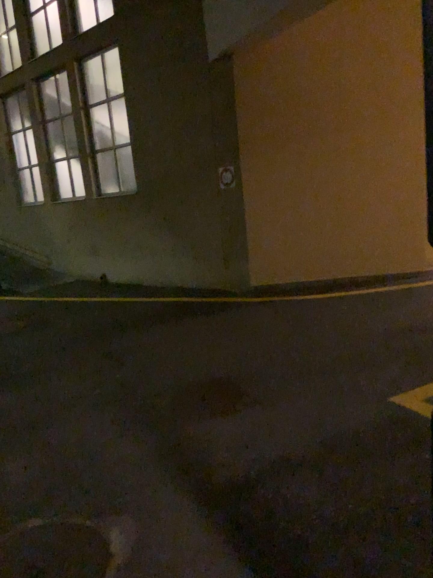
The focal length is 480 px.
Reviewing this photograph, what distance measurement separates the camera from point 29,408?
401 cm

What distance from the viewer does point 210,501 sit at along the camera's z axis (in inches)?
96.5

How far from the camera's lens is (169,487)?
2607mm

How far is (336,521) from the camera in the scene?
220 centimetres

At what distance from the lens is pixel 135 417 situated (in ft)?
11.7

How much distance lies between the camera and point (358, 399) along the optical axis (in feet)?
11.4

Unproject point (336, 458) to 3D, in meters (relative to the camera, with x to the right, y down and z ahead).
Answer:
(0.69, 1.00, 2.73)

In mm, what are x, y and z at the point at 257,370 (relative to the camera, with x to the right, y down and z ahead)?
(378, 795, 4348)

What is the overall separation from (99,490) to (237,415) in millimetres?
1137

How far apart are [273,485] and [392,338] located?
8.94 ft

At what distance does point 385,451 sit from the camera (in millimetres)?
2744

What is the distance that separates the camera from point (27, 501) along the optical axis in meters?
2.61

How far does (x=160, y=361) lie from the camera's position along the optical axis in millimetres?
4898

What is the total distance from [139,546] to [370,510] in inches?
42.5

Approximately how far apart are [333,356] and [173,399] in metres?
1.58

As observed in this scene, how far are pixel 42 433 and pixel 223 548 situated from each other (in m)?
1.88

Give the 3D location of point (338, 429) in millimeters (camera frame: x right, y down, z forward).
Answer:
(789, 939, 3074)
